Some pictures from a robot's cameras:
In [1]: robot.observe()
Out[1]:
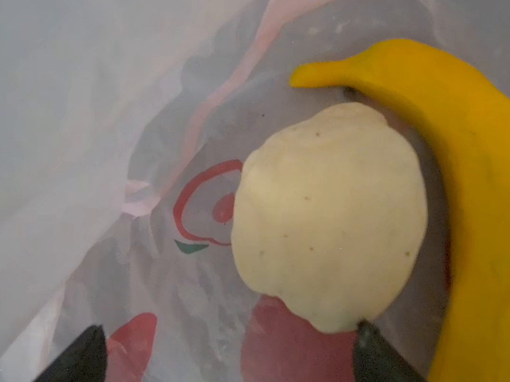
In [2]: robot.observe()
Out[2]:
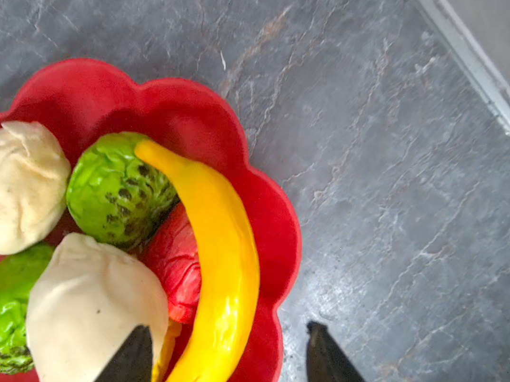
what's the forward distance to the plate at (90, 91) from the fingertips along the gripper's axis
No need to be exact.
16 centimeters from the fingertips.
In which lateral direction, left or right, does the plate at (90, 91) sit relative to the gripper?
Easy: left.
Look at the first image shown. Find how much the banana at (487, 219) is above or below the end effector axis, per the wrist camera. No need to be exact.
The banana at (487, 219) is 2 centimeters up.
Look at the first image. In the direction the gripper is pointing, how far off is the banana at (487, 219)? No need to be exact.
Estimated 3 centimeters.
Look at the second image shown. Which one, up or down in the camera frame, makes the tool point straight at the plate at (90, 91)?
Direction: up.
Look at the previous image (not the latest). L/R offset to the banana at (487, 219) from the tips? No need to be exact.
My estimate is 9 centimeters to the right.
